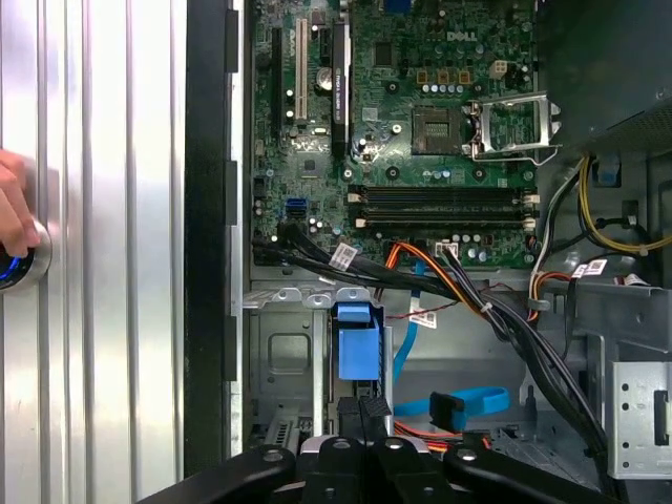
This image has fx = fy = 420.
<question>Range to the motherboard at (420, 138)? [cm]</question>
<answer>Looks like 36.0 cm.</answer>
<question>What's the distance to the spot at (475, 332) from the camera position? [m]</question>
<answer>0.377 m from the camera.</answer>
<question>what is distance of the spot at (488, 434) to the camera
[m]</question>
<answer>The spot at (488, 434) sits about 0.364 m away.</answer>
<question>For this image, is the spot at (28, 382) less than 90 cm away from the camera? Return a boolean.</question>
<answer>true</answer>
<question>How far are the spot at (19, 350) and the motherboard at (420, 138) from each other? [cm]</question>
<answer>Best guess: 40.4 cm.</answer>
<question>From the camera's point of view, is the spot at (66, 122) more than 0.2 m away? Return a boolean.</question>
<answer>true</answer>
